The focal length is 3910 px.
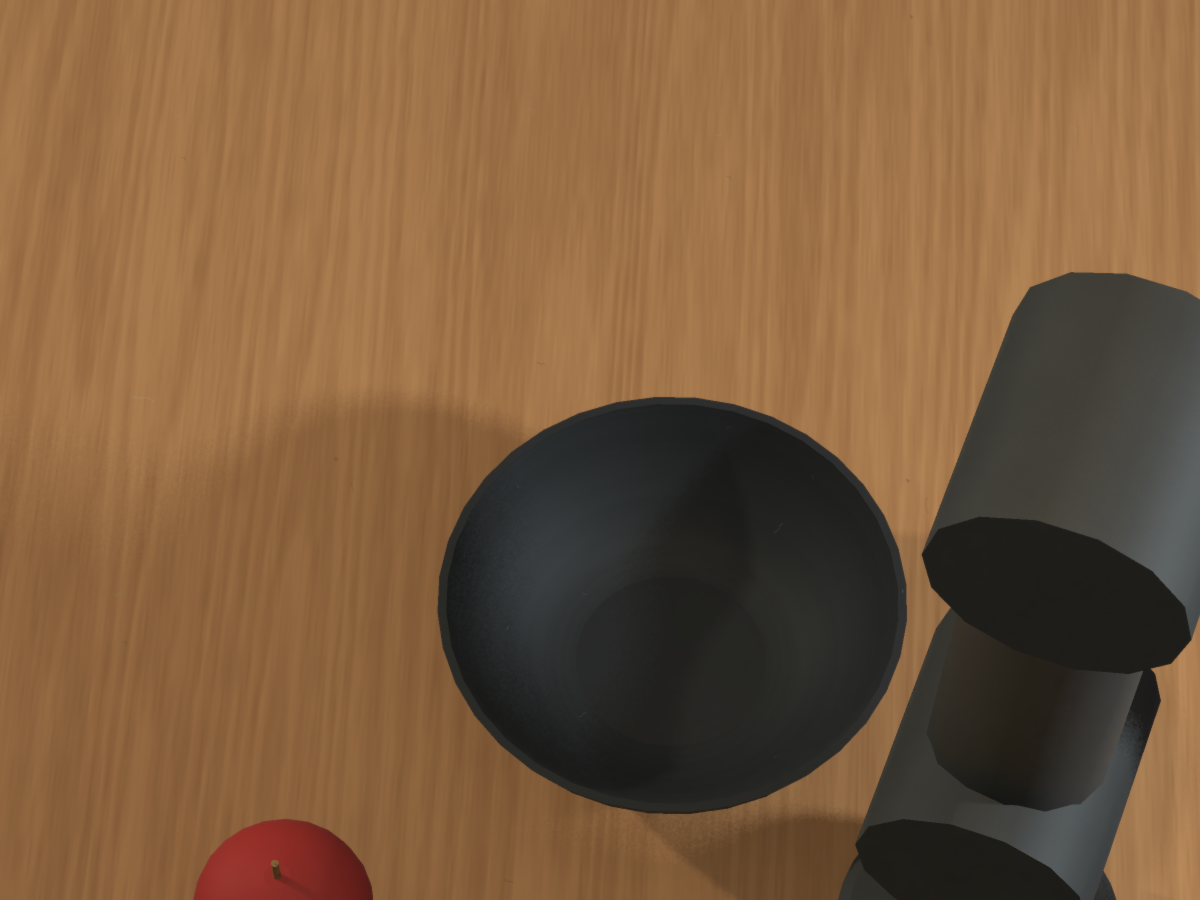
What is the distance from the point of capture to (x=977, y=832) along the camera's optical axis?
1.151 metres

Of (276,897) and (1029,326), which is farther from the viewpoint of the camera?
(276,897)

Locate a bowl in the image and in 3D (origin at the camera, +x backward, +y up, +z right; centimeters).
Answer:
[672,604], at (-139.7, -5.5, 2.6)

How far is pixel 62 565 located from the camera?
55.55 inches

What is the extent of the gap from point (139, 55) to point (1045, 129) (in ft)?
1.157

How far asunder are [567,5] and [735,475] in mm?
238

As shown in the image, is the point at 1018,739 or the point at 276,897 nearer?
the point at 1018,739

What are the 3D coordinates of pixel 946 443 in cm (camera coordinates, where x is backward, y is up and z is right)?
(-143.4, 0.2, 12.7)

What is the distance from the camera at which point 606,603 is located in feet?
4.584

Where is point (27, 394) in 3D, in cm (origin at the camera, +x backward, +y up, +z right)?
(-144.7, 2.1, -21.2)

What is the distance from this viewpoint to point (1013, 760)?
1129mm

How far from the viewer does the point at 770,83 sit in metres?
1.516

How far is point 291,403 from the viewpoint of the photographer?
144.4cm

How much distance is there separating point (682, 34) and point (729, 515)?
225mm

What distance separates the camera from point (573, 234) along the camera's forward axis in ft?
4.860

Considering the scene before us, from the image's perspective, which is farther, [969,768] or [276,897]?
[276,897]

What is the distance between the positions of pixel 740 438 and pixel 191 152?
0.852 ft

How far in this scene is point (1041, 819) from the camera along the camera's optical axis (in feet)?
3.794
